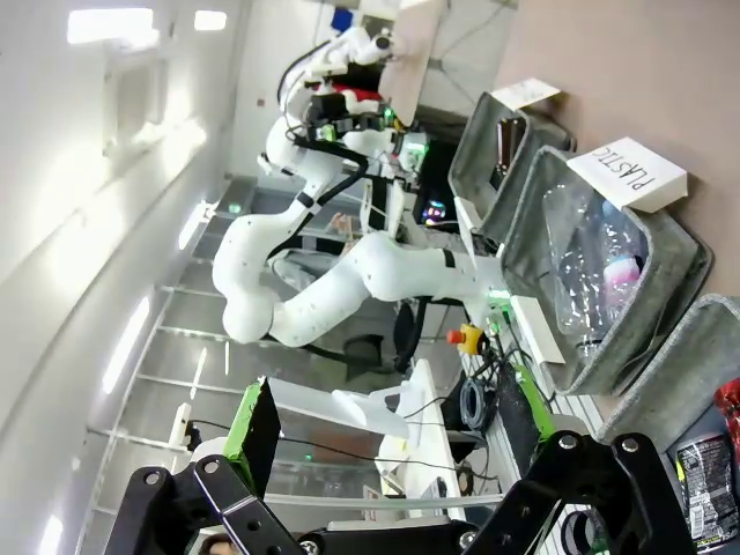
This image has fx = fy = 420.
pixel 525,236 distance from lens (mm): 587
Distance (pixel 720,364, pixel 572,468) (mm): 310
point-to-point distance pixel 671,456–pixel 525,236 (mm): 370
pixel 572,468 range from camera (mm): 90
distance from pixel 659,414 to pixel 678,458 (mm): 60
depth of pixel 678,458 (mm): 311
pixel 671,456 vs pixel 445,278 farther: pixel 445,278
